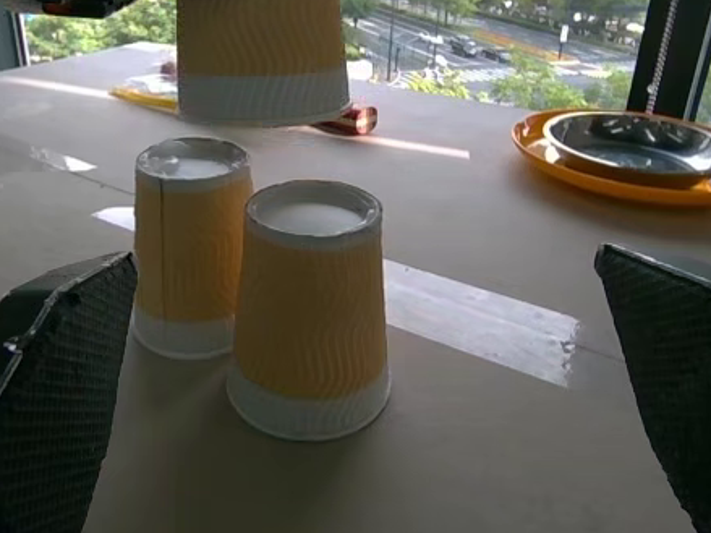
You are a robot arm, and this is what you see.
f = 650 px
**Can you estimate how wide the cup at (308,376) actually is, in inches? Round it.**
Roughly 2 in

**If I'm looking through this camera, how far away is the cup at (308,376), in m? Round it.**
Roughly 0.25 m

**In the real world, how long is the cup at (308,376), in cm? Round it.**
Roughly 10 cm

